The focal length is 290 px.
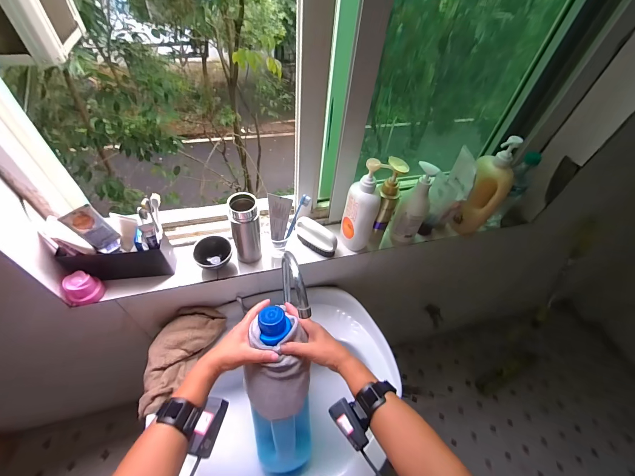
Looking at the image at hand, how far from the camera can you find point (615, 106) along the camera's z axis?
64.1 cm

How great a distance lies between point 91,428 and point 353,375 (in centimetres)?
114.8

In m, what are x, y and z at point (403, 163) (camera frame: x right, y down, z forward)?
(0.187, -0.163, 0.633)

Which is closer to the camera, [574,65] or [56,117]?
[574,65]

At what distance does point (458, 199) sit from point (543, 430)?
1.431 metres

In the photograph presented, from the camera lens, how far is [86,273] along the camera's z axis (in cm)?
59.1

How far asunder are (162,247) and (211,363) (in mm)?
276

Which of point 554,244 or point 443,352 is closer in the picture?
point 554,244

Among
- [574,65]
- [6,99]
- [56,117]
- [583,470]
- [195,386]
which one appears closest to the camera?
[195,386]

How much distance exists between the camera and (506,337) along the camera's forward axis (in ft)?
5.037

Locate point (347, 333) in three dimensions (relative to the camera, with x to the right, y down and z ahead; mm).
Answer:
(79, 256, 774)

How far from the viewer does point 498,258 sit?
1602 mm

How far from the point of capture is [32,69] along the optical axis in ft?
2.436

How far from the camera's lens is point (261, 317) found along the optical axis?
0.521 metres

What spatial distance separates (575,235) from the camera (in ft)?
3.989

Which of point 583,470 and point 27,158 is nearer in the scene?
point 27,158

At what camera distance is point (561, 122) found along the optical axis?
2.475 ft

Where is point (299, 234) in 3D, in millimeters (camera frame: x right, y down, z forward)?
(-47, -8, 757)

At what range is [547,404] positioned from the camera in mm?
1494

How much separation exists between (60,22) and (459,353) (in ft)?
6.620

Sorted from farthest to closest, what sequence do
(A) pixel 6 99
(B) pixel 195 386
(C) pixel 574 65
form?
(C) pixel 574 65 > (A) pixel 6 99 > (B) pixel 195 386

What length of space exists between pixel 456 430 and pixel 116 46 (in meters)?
3.026

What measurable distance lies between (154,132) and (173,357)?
6.969ft
